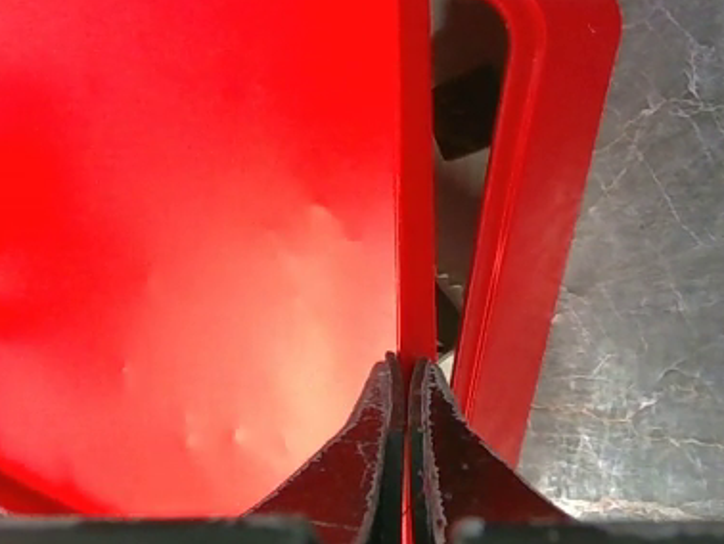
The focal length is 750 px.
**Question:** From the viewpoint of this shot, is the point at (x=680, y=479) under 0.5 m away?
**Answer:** Yep.

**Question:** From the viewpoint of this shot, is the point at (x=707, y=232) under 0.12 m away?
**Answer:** Nope.

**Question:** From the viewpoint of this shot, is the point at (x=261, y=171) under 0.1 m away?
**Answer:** Nope.

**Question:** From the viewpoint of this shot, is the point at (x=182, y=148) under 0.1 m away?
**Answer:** Nope.

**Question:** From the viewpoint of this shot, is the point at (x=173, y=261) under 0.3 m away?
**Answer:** Yep.

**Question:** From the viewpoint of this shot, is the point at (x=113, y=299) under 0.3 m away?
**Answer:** Yep.

